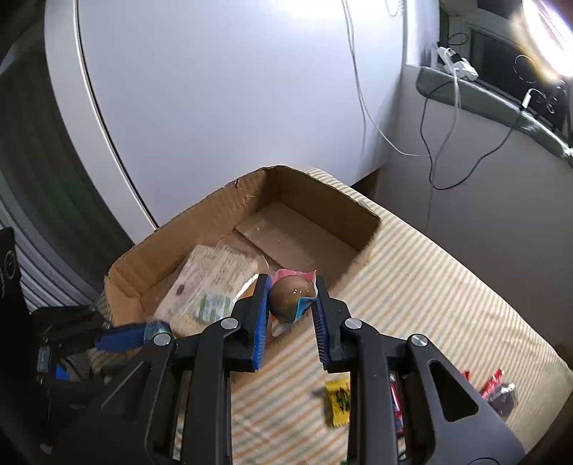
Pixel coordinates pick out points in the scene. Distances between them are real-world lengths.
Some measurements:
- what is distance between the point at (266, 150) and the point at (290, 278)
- 26.5 cm
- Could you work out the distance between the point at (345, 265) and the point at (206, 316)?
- 15.4 cm
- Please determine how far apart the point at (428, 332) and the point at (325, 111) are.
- 37.1 cm
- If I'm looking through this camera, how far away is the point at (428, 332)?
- 17.5 cm
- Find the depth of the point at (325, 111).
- 35.4 cm
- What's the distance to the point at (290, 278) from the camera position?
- 10.7 cm
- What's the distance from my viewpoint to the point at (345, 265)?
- 23.8 cm
